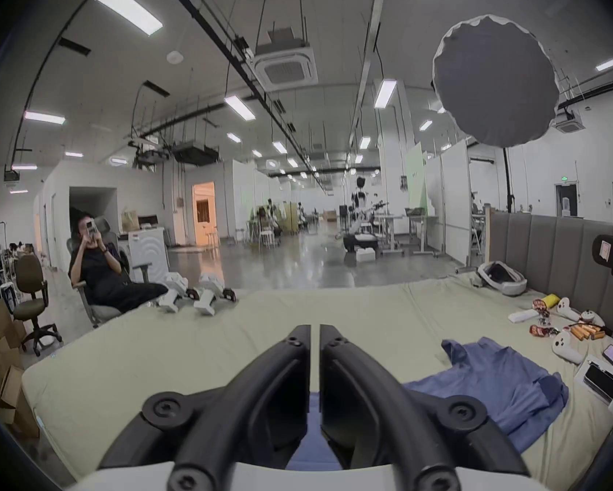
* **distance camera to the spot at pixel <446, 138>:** 19 feet
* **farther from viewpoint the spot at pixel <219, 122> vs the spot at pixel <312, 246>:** the spot at pixel <219, 122>
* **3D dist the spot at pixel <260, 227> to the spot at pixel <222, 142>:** 12 feet
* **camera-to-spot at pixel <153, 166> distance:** 19 feet
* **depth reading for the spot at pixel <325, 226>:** 23 feet
